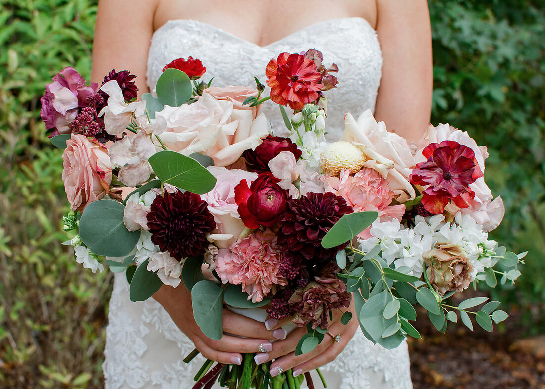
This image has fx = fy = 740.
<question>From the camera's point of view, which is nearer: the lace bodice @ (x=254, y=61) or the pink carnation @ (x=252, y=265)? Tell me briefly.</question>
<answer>Closer: the pink carnation</answer>
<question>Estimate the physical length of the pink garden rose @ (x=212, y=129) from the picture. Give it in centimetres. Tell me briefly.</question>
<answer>About 11.4 centimeters, I think.</answer>
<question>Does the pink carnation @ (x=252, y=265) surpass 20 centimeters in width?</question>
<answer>no</answer>
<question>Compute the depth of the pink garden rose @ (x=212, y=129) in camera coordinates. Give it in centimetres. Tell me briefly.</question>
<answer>That's 71.6 centimeters.</answer>
